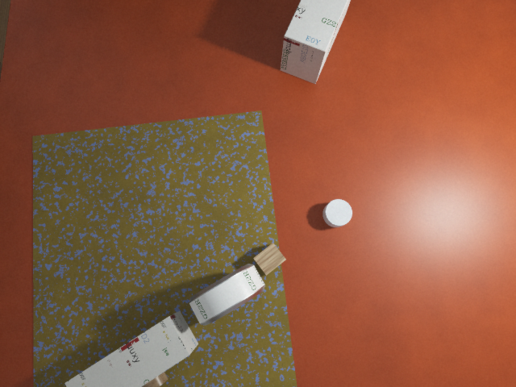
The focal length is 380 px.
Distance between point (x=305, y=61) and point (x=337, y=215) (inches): 8
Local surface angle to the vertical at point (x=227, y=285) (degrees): 78
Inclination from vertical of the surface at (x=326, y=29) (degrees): 90
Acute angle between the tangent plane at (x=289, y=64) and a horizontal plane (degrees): 90
